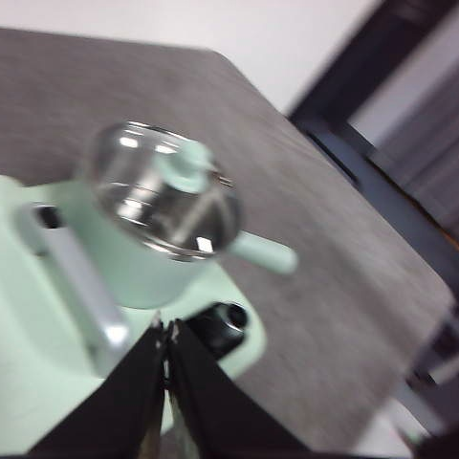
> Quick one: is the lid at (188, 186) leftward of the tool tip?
no
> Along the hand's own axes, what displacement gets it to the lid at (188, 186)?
right 18 mm, down 23 mm and forward 251 mm
